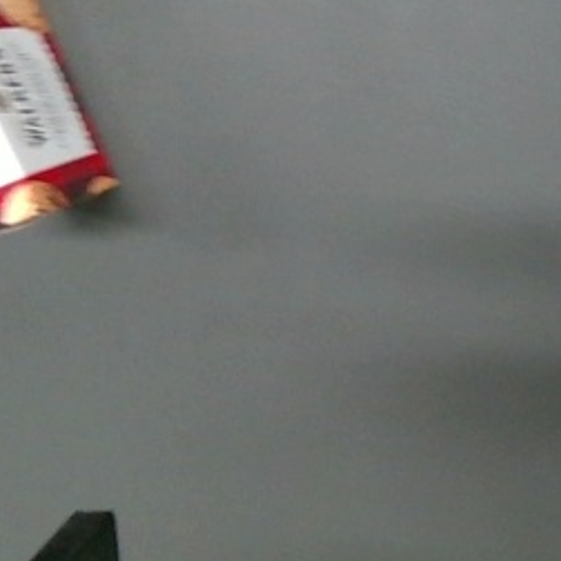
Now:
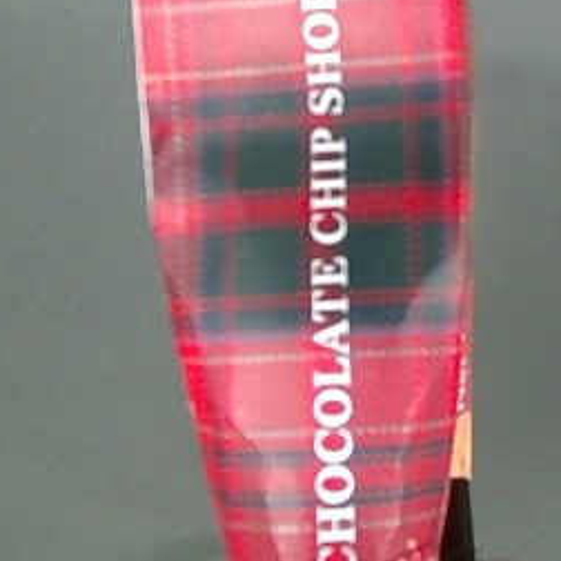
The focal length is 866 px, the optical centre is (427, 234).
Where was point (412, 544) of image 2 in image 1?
moved
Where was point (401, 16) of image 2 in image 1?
moved
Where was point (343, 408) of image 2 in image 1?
out of view
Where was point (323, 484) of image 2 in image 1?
moved
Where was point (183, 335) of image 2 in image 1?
moved
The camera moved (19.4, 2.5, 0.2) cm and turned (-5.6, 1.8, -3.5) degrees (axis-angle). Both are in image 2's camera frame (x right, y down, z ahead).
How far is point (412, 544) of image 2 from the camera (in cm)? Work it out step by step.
In image 1: it moved, so can't triangulate
Depth ≈ 9.3 cm
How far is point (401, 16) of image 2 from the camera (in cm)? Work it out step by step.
In image 1: it moved, so can't triangulate
Depth ≈ 8.7 cm
